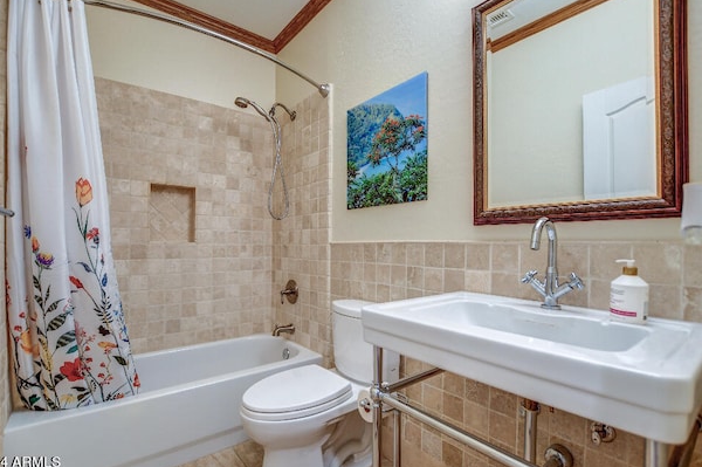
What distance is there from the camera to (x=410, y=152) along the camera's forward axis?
60.3 inches

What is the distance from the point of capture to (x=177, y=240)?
2.23 meters

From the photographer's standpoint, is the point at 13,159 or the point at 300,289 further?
the point at 300,289

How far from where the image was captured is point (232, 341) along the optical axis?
230cm

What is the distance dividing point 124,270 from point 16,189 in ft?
2.45

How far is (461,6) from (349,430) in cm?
193

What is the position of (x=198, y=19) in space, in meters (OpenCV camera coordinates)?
(-1.05, -1.47, 2.27)

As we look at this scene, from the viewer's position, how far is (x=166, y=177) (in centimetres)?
215

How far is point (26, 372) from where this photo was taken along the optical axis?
136 centimetres

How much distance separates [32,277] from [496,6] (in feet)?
6.99

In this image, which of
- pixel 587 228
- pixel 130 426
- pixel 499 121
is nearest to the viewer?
pixel 587 228

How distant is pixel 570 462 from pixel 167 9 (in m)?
3.08

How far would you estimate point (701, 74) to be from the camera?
0.83m

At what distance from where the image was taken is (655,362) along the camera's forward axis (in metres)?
0.54

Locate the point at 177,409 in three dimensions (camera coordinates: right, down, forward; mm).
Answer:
(-811, 819, 1528)

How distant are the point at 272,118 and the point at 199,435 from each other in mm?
1980

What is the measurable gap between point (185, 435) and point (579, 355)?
1.70 m

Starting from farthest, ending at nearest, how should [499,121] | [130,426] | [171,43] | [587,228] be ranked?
[171,43]
[130,426]
[499,121]
[587,228]

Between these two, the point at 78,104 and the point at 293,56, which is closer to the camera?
the point at 78,104

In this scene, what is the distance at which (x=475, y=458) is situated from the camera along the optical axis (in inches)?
48.4

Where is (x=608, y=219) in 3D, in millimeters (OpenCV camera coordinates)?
(730, -39, 949)

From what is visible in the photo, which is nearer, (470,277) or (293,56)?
(470,277)

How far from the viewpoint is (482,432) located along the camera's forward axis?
1.20 m
